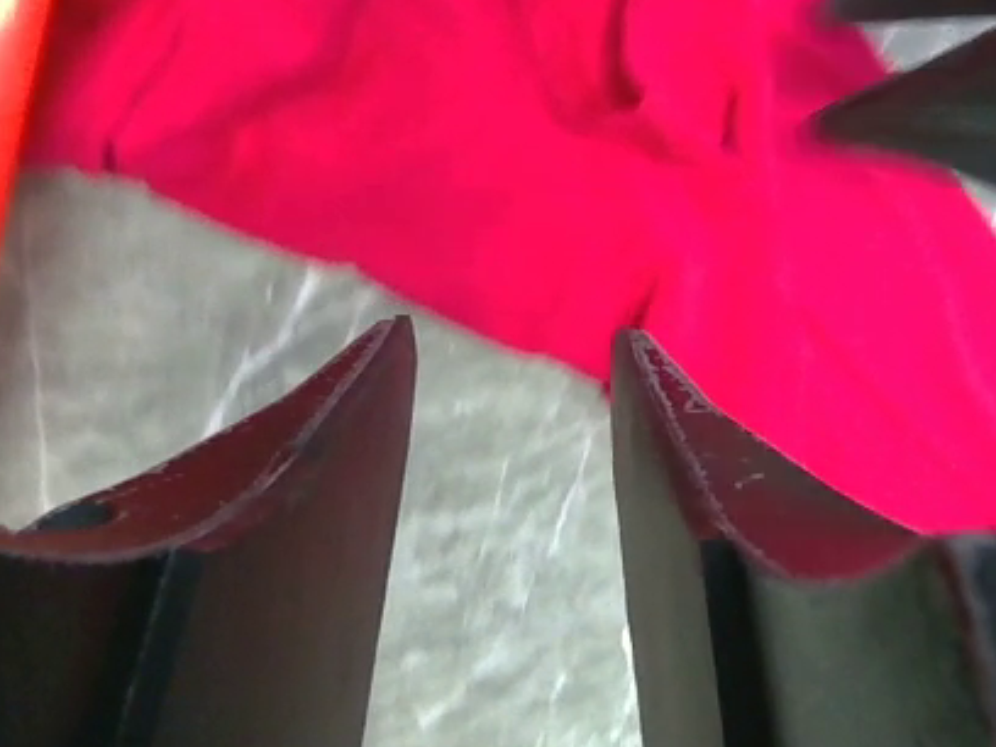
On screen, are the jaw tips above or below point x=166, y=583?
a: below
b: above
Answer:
b
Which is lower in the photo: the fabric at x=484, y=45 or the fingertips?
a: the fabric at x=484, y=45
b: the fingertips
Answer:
b
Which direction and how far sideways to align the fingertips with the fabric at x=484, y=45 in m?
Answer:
0.017 m left
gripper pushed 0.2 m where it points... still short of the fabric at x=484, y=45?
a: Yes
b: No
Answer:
b
